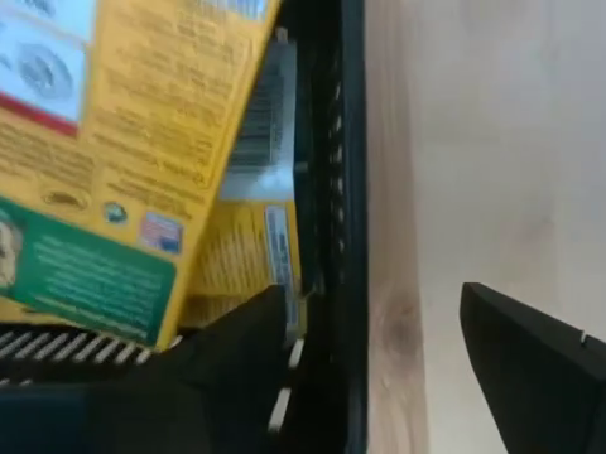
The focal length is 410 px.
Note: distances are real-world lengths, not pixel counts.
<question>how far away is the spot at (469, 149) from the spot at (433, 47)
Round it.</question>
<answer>Estimated: 3 centimetres.</answer>
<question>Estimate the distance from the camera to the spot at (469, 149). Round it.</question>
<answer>It's about 13 centimetres away.</answer>
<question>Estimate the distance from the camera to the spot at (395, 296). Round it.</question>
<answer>The depth is 14 centimetres.</answer>
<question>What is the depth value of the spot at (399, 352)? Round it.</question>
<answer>The camera is 14 centimetres from the spot at (399, 352).</answer>
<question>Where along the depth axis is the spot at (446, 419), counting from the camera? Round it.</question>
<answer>About 14 centimetres from the camera.</answer>
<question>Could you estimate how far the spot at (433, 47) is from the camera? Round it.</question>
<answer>I'd estimate 12 centimetres.</answer>
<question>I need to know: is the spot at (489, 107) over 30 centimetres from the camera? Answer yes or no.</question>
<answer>no</answer>
